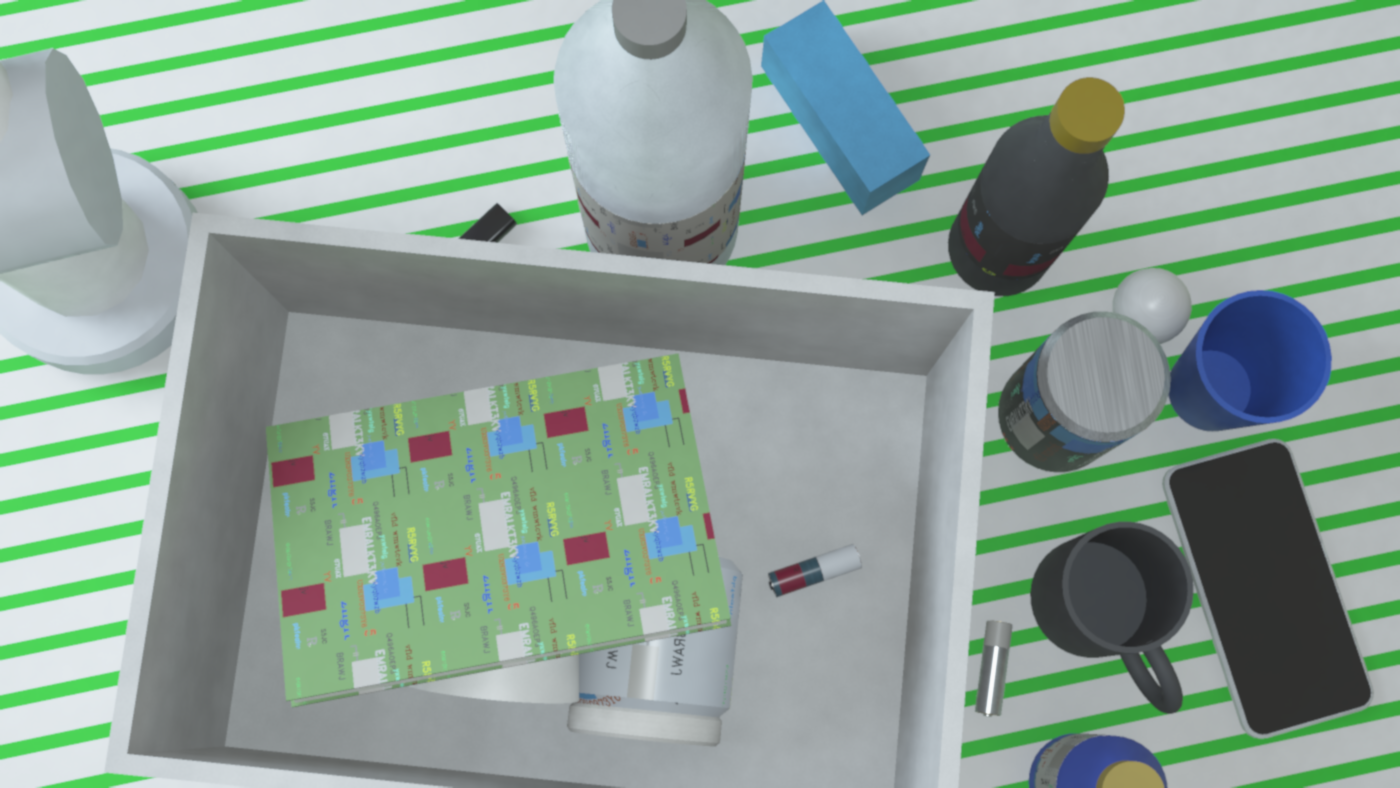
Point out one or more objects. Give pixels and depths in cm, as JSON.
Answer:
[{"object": "ball", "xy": [1155, 302], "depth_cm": 95.0}, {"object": "bottle", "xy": [656, 127], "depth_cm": 74.2}]

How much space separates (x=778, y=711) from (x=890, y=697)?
0.202 ft

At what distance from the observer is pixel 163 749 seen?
834 mm

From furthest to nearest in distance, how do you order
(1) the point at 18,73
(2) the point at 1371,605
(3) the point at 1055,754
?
(2) the point at 1371,605
(3) the point at 1055,754
(1) the point at 18,73

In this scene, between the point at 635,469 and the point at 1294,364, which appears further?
the point at 1294,364

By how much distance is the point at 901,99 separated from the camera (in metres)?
1.015

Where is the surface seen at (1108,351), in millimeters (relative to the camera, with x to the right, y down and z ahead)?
(202, -21, 864)

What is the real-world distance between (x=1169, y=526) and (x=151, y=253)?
58.3 cm

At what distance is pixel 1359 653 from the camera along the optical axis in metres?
0.951

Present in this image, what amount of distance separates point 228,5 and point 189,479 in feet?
1.087

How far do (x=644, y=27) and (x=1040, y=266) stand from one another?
324 millimetres

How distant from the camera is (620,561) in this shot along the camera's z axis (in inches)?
31.98

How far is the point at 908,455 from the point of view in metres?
0.974

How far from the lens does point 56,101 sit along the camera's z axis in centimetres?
79.2

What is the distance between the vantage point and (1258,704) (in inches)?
37.24

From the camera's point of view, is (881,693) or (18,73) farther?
(881,693)

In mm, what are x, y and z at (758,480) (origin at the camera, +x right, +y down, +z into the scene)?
(33, 48, 971)

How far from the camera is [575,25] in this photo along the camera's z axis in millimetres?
772
